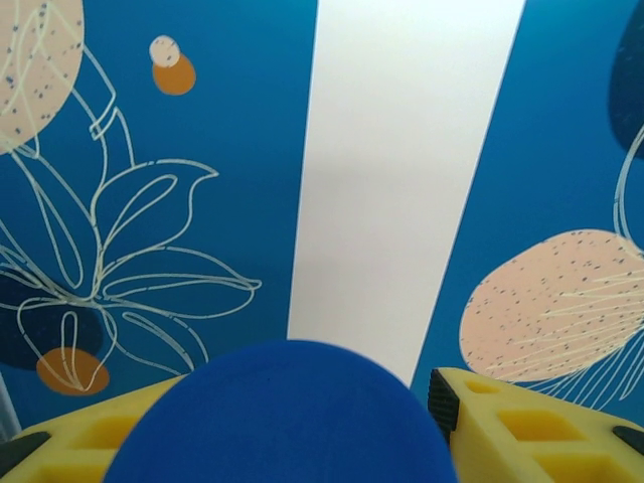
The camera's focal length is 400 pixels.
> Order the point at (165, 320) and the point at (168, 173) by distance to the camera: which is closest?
point at (168, 173)
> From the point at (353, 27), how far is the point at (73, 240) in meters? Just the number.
0.246
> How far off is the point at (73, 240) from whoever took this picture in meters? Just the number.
0.291
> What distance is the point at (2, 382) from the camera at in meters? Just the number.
0.351
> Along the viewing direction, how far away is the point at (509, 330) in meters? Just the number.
0.356
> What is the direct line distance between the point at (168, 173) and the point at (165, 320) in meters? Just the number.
0.129
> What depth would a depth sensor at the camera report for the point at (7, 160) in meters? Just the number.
0.261
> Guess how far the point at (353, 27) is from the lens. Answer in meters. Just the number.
0.237
